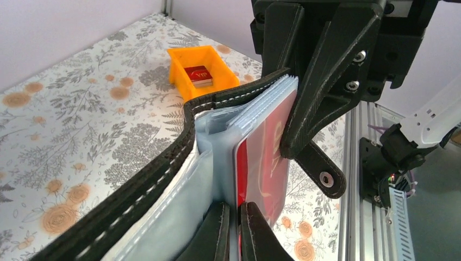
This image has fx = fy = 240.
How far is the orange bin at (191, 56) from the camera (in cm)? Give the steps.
True size ≈ 14.1 cm
Edge pixels: (169, 78), (223, 61)
Size in pixels = sqrt((223 - 169)^2 + (78 - 61)^2) = 57 px
Distance from the camera = focal length * true size / size in pixels = 240 * 14.1 / 57 = 59.4 cm
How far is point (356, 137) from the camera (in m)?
0.663
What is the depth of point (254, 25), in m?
0.155
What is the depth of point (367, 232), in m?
0.475
